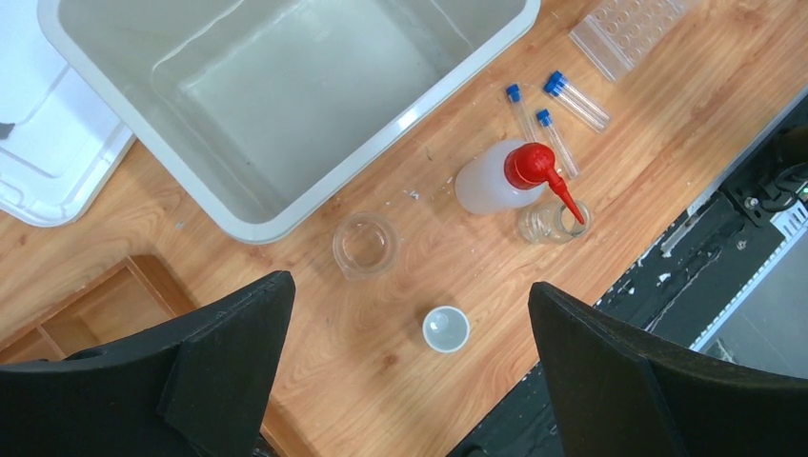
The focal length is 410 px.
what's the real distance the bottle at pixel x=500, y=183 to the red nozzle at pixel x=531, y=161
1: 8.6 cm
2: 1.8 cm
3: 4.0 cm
3
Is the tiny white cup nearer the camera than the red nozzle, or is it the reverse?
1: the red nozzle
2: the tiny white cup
1
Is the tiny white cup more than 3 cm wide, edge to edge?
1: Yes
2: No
1
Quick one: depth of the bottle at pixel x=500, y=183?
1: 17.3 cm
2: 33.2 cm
2
